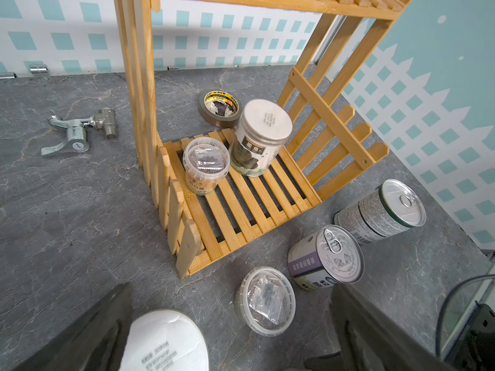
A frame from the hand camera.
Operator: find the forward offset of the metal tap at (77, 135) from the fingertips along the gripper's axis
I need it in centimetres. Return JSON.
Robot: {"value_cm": 25.6}
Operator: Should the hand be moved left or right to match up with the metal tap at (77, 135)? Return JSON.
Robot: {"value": "left"}
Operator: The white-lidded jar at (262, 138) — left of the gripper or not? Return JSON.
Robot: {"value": false}
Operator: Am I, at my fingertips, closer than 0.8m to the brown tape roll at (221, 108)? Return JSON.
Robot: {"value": true}
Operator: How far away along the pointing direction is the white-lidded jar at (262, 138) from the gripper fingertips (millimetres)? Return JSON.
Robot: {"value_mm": 238}
